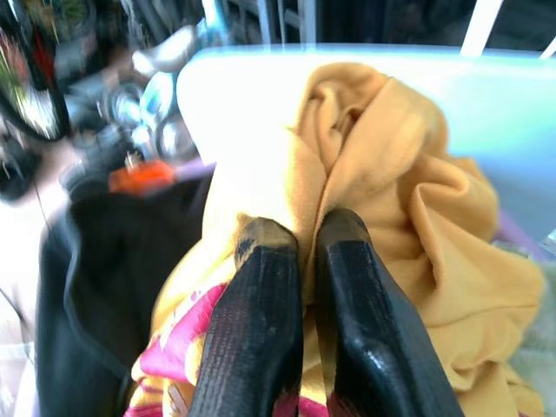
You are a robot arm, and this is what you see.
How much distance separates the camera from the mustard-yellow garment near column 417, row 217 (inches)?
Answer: Around 4.3 in.
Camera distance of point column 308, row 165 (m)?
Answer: Around 0.085 m.
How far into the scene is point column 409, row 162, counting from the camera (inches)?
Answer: Around 4.0 in.
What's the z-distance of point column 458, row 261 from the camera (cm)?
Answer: Around 11.3 cm.
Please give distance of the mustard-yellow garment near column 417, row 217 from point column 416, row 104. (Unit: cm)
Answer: Around 3.5 cm.
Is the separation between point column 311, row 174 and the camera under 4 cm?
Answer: No.
